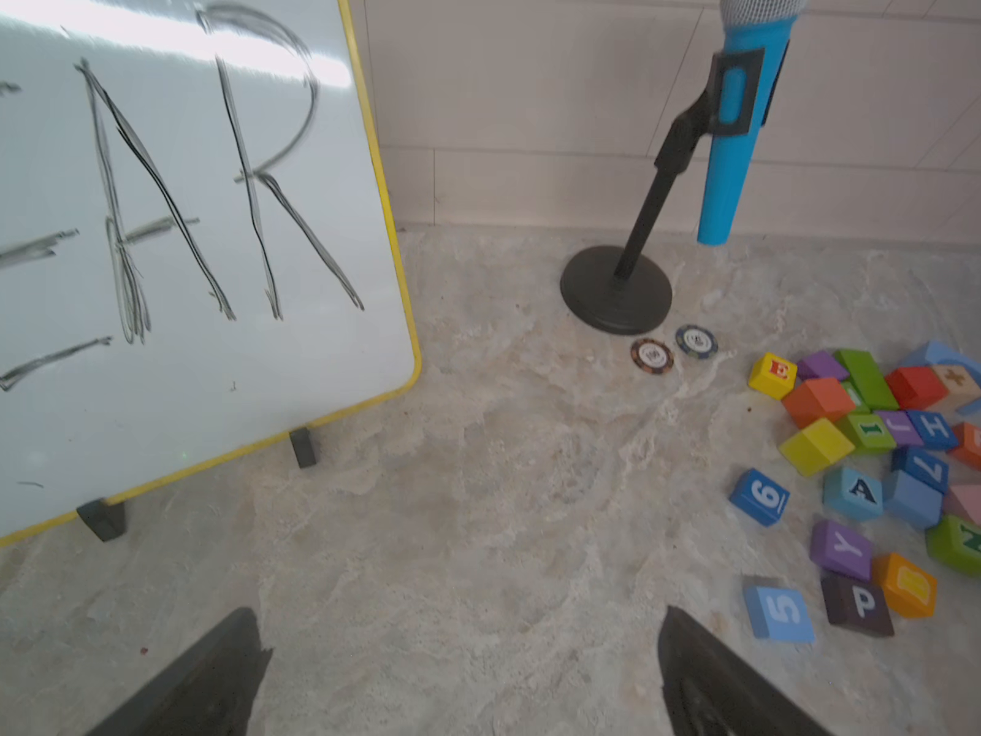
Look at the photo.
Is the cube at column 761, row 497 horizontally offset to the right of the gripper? yes
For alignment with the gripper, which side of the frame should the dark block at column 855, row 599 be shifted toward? left
